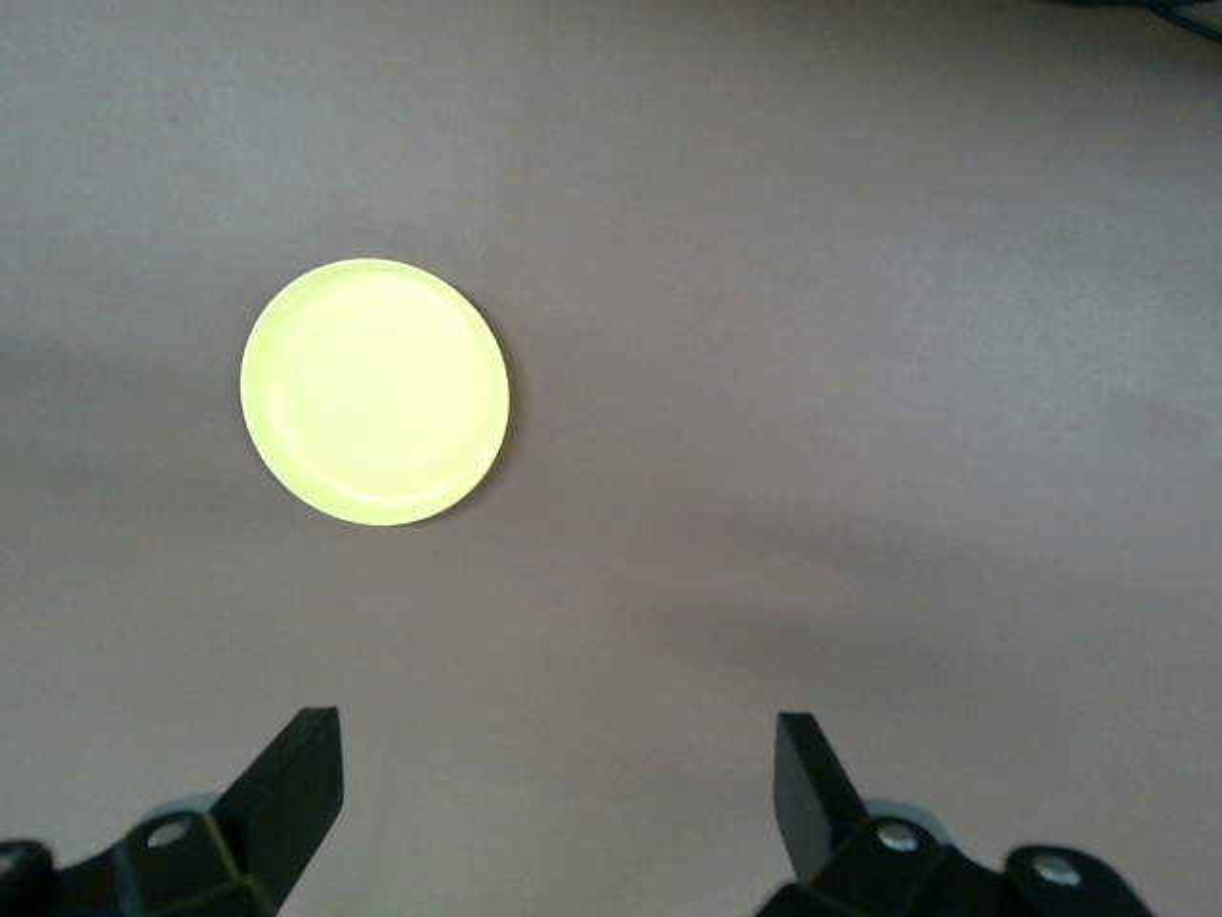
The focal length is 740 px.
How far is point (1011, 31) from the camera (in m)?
0.49
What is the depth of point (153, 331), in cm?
50.9
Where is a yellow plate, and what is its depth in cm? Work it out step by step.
Pixel: (375, 381)
Edges: (241, 392), (508, 392)
Span in pixels = 508 - 241 = 267 px
Physical span ≈ 18.4 cm
Depth = focal length * physical span / span in pixels = 740 * 18.4 / 267 = 51.0 cm
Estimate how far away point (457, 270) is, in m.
0.51
